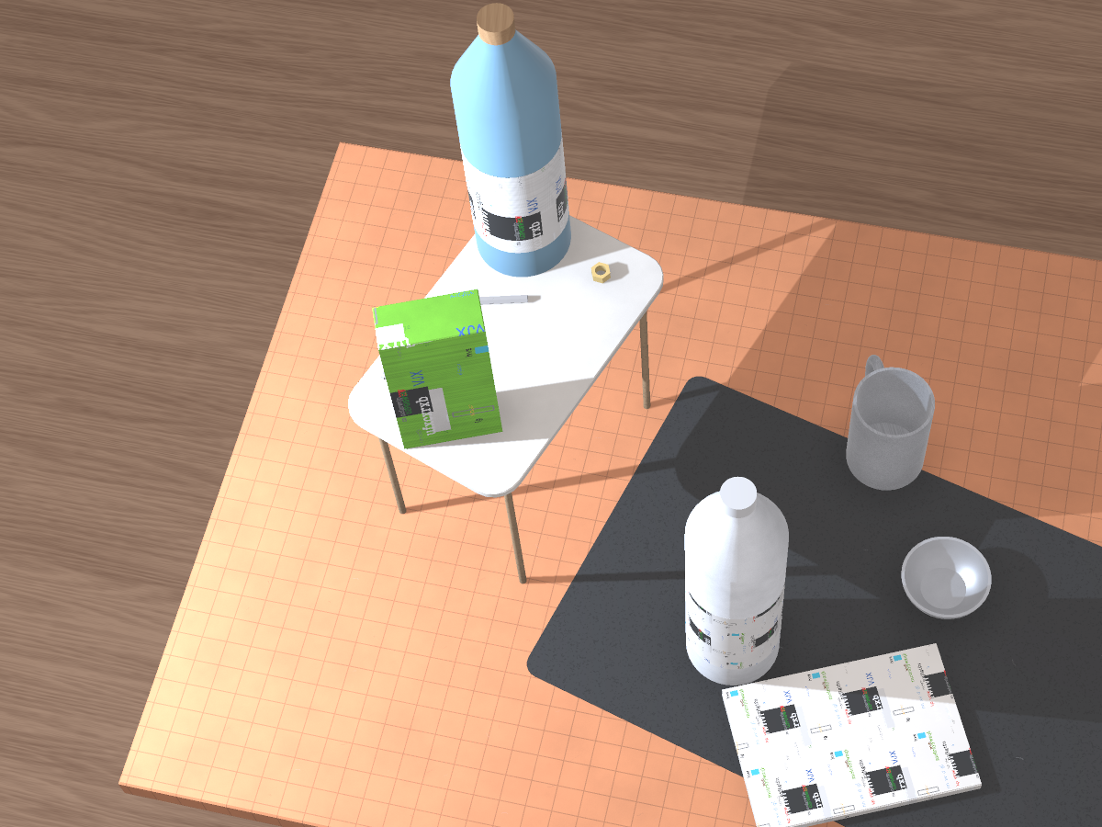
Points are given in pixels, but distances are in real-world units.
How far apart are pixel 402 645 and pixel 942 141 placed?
1591 mm

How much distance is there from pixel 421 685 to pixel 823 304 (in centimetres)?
57.5

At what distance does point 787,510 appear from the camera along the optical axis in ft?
6.593

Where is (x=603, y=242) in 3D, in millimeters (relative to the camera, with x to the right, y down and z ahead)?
(49, -158, 1898)

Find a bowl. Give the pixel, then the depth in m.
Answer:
(946, 577), 1.960 m

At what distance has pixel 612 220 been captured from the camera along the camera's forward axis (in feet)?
7.180

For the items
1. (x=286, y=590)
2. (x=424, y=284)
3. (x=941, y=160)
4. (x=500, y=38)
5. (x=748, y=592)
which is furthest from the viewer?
(x=941, y=160)

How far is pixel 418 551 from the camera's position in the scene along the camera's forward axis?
201.3cm

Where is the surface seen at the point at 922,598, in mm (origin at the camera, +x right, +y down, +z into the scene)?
(352, 175, 1950)

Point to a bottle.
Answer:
[511,147]

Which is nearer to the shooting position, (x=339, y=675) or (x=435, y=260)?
(x=339, y=675)

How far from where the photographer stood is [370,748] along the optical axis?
191.8cm

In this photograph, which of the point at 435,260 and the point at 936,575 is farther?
the point at 435,260

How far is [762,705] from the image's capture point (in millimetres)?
1902

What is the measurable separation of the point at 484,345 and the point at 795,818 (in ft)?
1.735

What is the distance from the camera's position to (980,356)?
81.91 inches

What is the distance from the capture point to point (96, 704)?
9.315ft

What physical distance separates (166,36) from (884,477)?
72.68 inches

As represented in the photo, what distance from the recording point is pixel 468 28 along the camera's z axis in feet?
11.085
